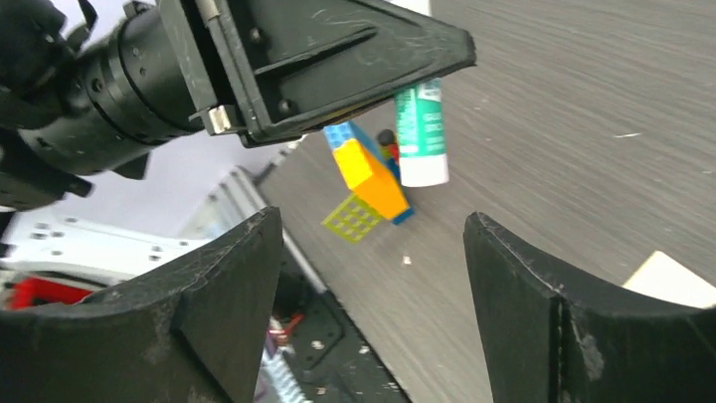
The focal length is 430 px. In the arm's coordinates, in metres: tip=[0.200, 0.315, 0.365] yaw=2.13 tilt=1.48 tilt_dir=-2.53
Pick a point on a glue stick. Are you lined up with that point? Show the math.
Glue stick: at (422, 146)
Spot straight below the gripper: (549, 370)
Gap right in the image ≈ 0.017 m (as if seen from straight overhead; perspective puts the point's pixel left of the landing spot)
Gap up in the image ≈ 0.033 m
Image right, in the arm's axes = (cos(yaw), sin(yaw)) = (cos(2.13), sin(2.13)) = (-0.531, 0.848)
Image up, in the arm's axes = (-sin(yaw), cos(yaw)) = (-0.848, -0.531)
Move = gap right × image right + gap up × image up = 0.017 × (-0.531, 0.848) + 0.033 × (-0.848, -0.531) = (-0.037, -0.003) m
Target = tip + move = (0.200, 0.315) + (-0.037, -0.003) = (0.163, 0.312) m
Length of the move = √((-0.037)² + (-0.003)²) = 0.037 m
Lined up (within 0.02 m)? 0.037 ≥ 0.02, so no
